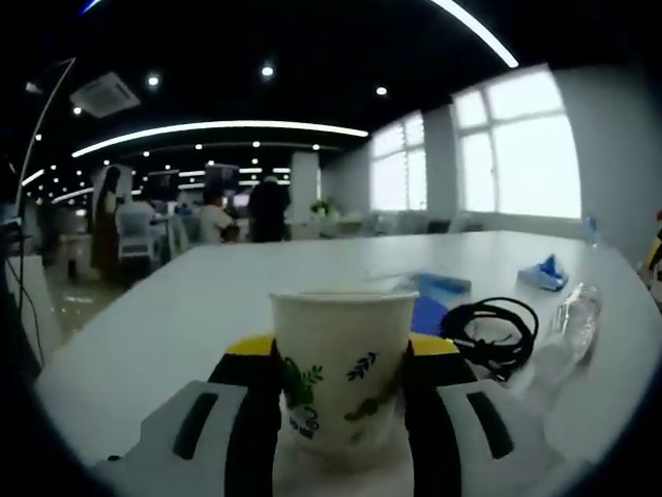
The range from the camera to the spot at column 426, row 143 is 3.07 meters.
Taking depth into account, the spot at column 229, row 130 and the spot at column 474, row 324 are 5.52 meters apart.
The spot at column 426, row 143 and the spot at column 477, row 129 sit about 0.97 meters from each other.
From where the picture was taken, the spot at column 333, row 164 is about 6.30 meters away.
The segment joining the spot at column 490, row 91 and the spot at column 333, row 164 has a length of 4.99 meters.
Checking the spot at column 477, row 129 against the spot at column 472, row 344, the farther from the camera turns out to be the spot at column 477, row 129.
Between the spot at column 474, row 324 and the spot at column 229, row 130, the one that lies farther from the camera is the spot at column 229, row 130.
